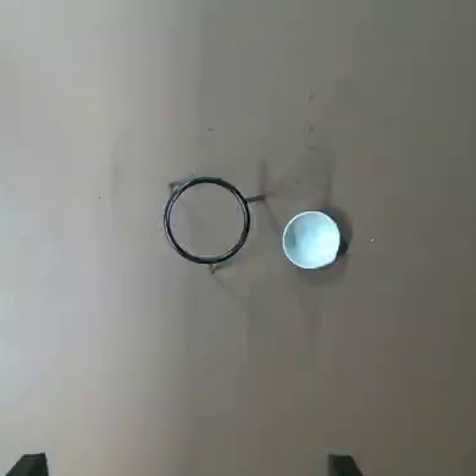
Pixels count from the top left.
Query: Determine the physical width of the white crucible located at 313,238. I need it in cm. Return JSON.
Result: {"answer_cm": 6.8}
